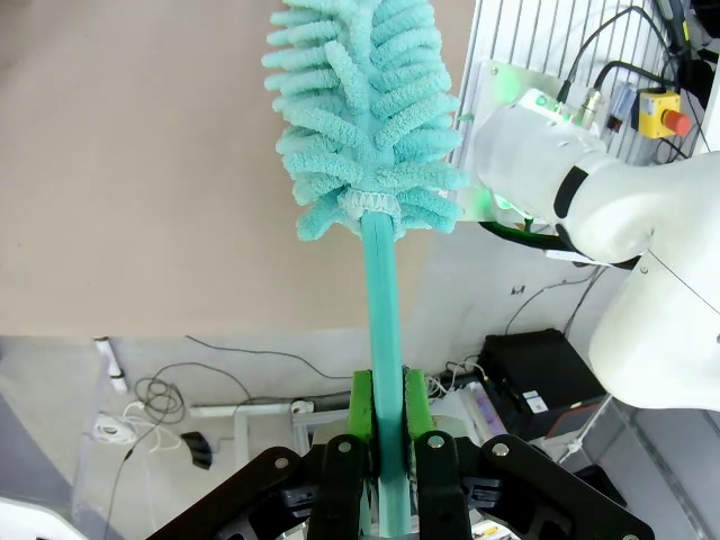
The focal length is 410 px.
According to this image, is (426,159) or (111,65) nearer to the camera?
(426,159)

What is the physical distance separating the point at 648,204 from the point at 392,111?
29.7cm

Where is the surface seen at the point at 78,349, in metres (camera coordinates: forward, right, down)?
(1.376, -1.176, 0.299)

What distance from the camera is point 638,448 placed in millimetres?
2564

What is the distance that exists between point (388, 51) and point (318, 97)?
0.094 feet

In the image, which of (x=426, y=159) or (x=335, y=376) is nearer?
(x=426, y=159)

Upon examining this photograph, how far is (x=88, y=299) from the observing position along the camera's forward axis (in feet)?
1.248

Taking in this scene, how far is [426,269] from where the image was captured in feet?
5.150

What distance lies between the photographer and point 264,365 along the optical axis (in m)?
1.720

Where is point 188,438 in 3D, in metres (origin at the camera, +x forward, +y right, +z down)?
(1.915, -0.929, 0.857)

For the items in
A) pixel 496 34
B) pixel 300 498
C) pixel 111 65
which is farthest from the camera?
pixel 496 34

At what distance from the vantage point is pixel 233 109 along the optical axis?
1.040 ft

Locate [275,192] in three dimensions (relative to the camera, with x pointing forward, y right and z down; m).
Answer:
(0.370, -0.083, -0.078)

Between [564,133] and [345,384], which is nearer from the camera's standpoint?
[564,133]

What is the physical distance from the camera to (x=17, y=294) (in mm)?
350

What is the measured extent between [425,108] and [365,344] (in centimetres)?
168.5

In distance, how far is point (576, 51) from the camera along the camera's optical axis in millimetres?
480

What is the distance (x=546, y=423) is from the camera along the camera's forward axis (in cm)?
161.8

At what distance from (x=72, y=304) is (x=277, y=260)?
24.7cm

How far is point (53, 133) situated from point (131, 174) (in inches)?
3.58

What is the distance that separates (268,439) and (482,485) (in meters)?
2.120

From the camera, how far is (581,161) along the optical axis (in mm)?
377

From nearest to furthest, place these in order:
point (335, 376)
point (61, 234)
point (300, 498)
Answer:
point (300, 498) < point (61, 234) < point (335, 376)
